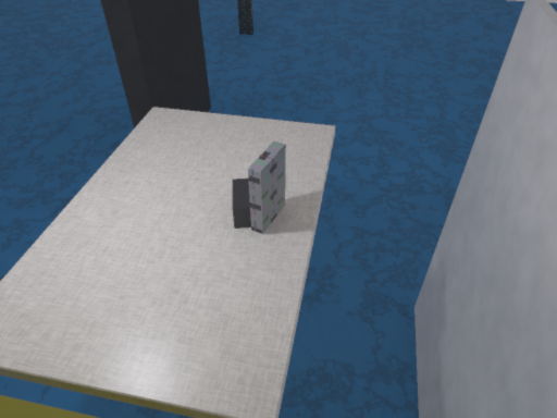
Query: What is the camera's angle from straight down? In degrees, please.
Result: 48
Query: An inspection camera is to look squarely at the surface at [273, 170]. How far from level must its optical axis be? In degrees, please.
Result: 0
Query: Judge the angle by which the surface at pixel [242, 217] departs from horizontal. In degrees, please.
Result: 90
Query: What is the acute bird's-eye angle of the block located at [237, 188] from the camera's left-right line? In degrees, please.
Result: 85
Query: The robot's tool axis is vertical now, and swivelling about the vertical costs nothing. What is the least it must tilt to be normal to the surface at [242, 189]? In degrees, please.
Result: 0
